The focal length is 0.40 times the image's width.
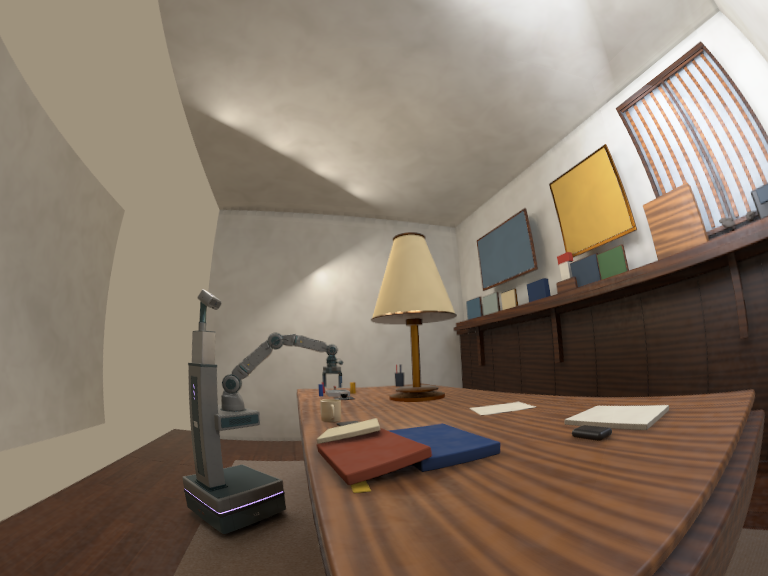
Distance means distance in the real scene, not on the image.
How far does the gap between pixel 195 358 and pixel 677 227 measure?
9.803 feet

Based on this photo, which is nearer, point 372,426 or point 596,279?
point 372,426

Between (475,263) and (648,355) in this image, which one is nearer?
(648,355)

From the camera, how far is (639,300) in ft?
5.609

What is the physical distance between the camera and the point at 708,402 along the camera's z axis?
1.703ft

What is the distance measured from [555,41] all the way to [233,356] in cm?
441.3

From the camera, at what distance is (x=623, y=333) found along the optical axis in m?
1.834

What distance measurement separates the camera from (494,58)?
1683 mm

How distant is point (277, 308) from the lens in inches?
143.70

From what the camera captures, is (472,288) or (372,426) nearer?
(372,426)

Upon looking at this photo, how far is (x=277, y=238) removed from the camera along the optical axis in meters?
3.850

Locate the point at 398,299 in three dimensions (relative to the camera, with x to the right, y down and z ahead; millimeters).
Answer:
(86, 68, 1812)

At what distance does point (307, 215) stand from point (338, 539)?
4076 millimetres

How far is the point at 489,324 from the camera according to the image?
3530 mm

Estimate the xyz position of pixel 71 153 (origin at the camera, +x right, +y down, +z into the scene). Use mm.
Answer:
(-3344, -1439, 1816)

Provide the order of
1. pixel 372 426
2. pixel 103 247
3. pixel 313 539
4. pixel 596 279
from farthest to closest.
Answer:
pixel 103 247 > pixel 596 279 > pixel 313 539 > pixel 372 426

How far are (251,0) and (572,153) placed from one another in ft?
9.634

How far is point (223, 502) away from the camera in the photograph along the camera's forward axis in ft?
3.783

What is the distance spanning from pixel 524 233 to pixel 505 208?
2.254 ft

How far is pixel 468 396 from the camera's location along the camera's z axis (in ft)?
5.832

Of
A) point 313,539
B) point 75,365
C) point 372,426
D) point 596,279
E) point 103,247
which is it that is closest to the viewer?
point 372,426

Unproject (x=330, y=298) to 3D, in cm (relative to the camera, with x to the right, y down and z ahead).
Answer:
(-68.3, 13.4, 387.7)

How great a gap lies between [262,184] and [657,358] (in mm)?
4128
